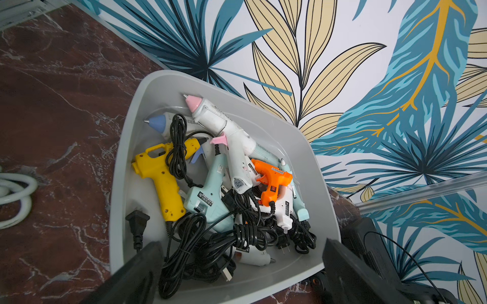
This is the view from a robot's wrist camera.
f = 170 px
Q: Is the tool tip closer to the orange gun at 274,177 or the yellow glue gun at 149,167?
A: the yellow glue gun
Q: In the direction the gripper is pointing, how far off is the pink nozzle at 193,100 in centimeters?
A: 24.7cm
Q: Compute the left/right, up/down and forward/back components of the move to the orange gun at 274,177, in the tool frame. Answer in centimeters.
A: right 6.7cm; down 12.2cm; forward 23.6cm
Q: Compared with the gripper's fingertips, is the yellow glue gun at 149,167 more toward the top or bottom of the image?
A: top
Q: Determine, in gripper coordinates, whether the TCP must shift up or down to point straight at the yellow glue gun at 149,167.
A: down
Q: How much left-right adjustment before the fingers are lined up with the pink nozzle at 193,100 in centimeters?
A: left 8.8cm
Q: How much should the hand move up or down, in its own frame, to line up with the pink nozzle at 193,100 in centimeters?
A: up 2.6cm
